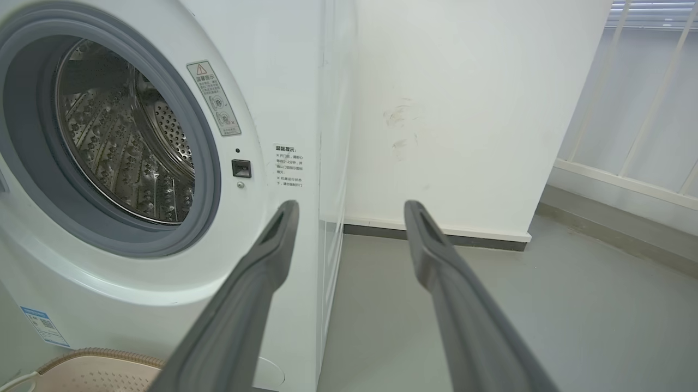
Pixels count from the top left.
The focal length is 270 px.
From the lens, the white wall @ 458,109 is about 83.6 cm away.
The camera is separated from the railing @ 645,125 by 108.9 cm.
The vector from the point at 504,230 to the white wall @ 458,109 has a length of 48.4 cm.
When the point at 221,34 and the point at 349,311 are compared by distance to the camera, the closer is the point at 221,34.
